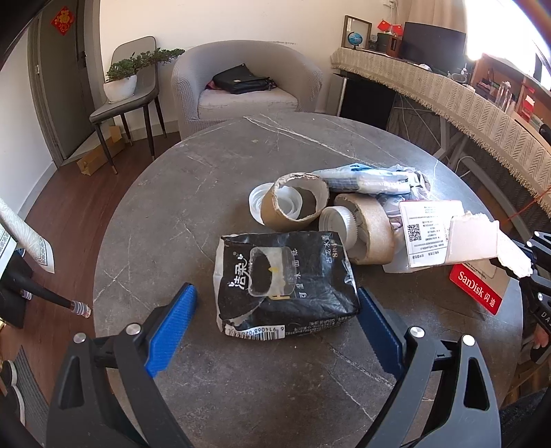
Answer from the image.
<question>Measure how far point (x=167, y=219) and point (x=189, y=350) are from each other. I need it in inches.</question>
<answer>4.0 in</answer>
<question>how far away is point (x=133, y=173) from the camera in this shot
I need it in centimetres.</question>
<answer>104.7 cm</answer>
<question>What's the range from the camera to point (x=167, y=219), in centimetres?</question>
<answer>15.5 cm</answer>
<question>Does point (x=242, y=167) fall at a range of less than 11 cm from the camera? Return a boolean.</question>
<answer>false</answer>
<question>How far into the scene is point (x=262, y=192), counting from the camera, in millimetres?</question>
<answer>167 mm</answer>
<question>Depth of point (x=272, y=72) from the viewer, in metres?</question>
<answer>1.012 m</answer>
